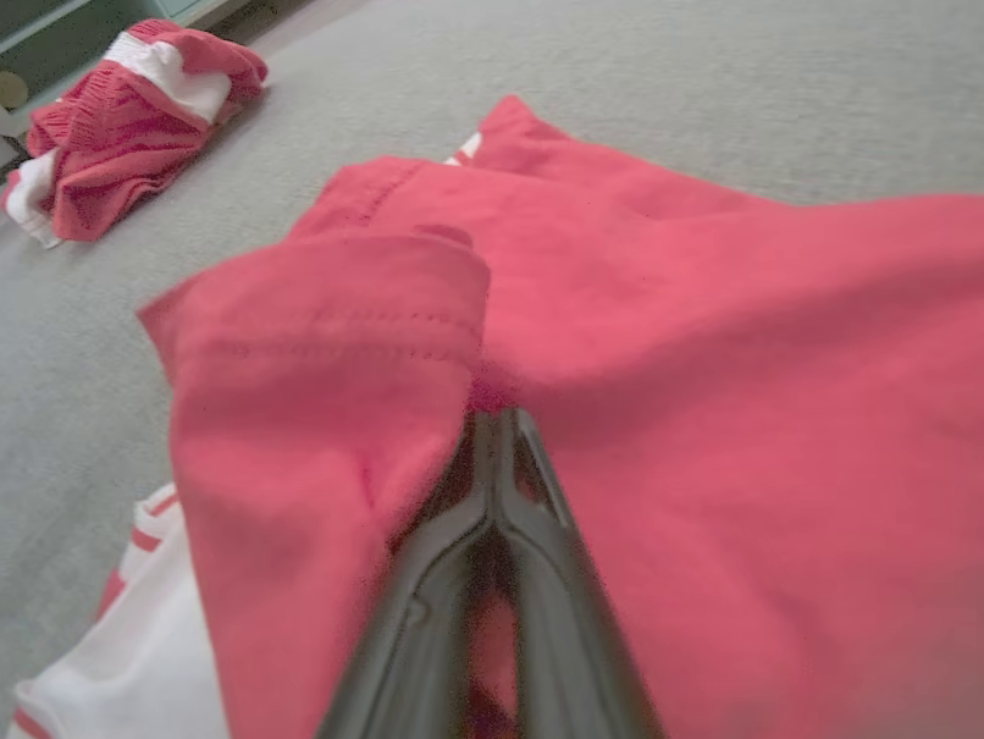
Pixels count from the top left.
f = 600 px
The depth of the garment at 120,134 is 303mm.
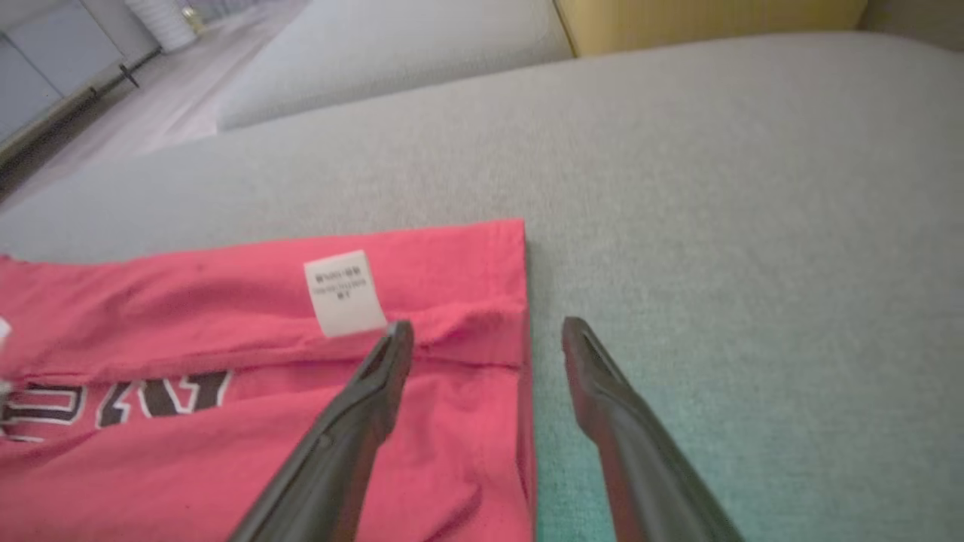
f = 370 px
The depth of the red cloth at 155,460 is 153mm.
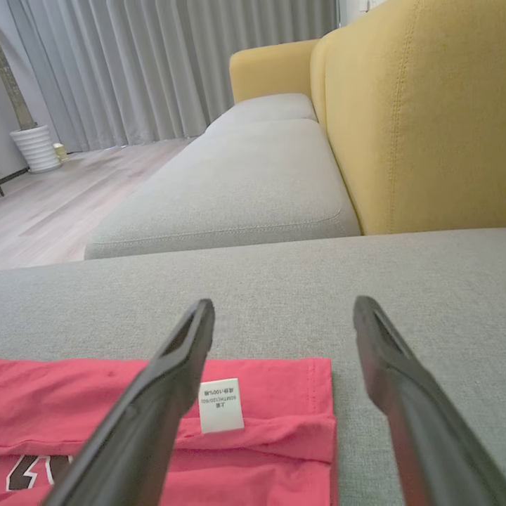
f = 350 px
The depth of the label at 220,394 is 212mm.
